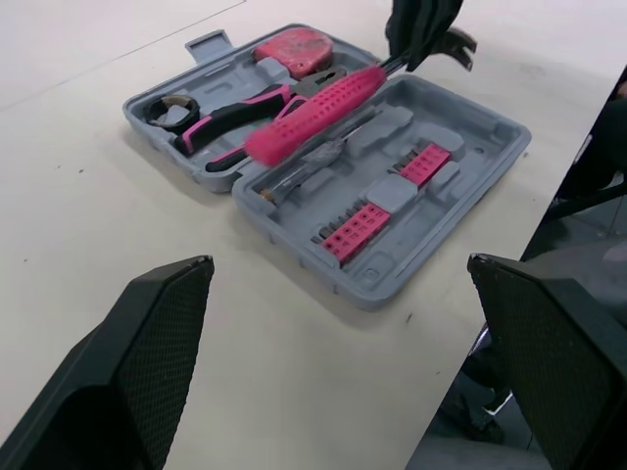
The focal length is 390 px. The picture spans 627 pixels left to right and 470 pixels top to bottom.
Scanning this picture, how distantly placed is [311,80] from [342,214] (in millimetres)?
143

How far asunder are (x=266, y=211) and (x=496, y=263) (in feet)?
0.52

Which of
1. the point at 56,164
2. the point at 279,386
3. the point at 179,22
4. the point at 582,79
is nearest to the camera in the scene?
the point at 279,386

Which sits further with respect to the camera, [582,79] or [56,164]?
[582,79]

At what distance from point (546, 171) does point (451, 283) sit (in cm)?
13.5

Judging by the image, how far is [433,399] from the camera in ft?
0.59

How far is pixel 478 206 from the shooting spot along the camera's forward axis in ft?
0.83

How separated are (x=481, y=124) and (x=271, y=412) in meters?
0.26

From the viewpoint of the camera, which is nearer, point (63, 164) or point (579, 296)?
point (579, 296)

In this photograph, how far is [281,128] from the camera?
202 mm

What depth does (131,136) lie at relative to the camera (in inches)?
11.67

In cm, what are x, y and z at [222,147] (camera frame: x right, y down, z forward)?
(-6.4, -6.2, 27.7)

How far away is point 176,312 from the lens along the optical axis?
0.257ft

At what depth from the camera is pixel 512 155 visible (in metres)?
0.27

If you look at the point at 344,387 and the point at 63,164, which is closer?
the point at 344,387

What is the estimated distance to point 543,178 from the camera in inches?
10.88

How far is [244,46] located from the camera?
1.149ft

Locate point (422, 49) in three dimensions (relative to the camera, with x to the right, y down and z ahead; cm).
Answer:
(7.2, -12.1, 25.1)

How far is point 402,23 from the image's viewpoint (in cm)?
24.4

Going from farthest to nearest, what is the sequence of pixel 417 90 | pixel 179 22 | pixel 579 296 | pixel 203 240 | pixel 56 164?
pixel 179 22 > pixel 417 90 > pixel 56 164 > pixel 203 240 > pixel 579 296

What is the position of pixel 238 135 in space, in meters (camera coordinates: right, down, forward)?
(-0.055, -0.073, 0.287)

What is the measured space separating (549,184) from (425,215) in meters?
0.11

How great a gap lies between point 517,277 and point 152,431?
2.97 inches
